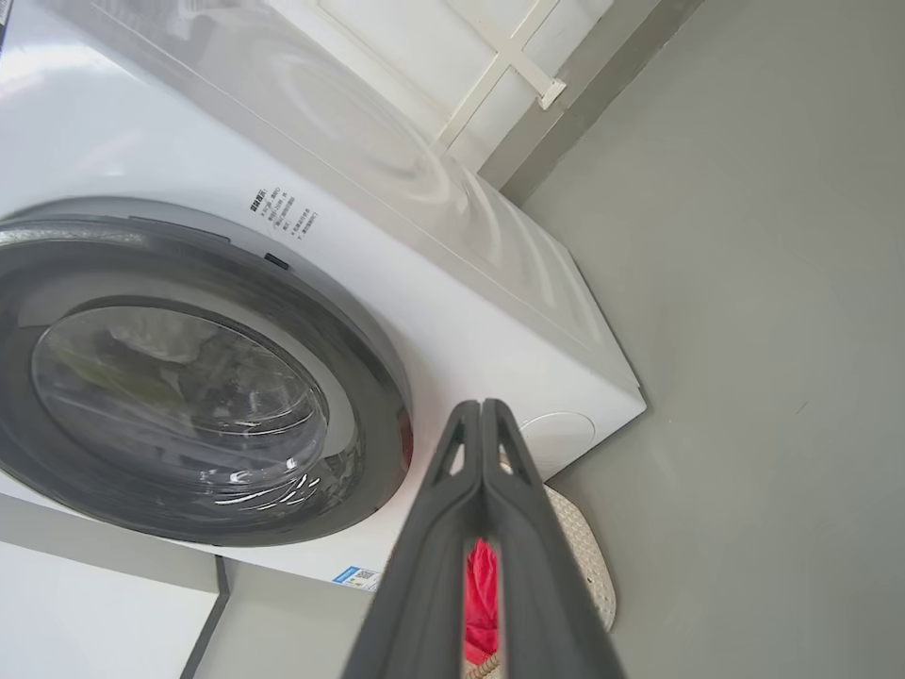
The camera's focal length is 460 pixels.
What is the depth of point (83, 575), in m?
1.740
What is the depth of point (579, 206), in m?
0.969
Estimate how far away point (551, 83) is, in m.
1.128
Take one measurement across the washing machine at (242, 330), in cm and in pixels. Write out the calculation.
Real size ≈ 69.5 cm
Opposite edges: (192, 544), (311, 42)
Size in the image = sqrt((311 - 192)^2 + (544 - 42)^2) = 516 px
